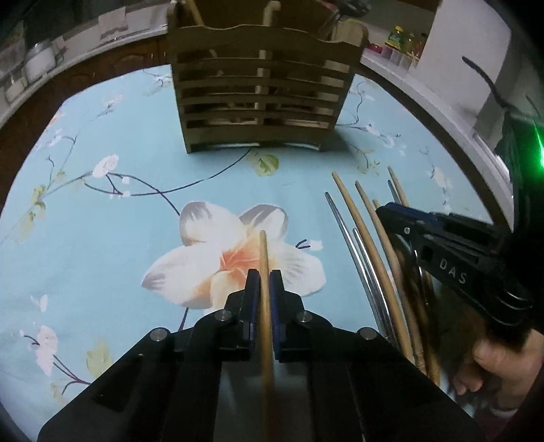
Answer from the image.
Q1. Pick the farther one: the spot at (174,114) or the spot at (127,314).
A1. spot at (174,114)

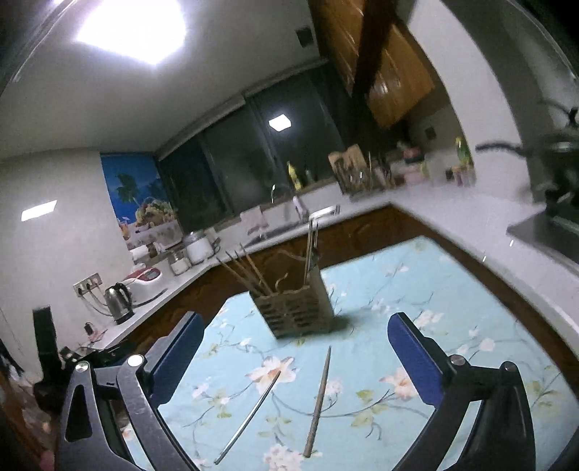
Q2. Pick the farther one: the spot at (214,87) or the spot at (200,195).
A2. spot at (200,195)

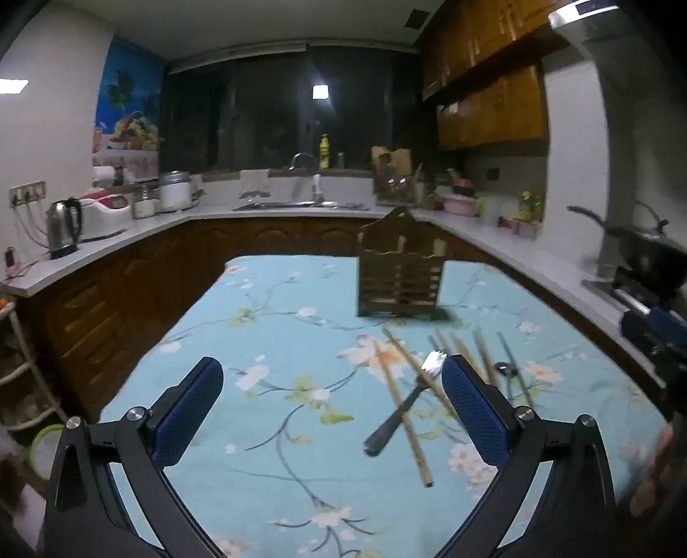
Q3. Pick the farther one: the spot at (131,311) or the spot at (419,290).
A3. spot at (131,311)

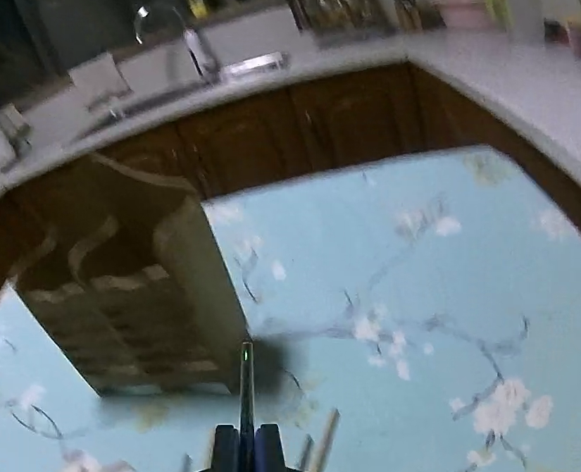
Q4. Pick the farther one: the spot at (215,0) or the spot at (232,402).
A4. spot at (215,0)

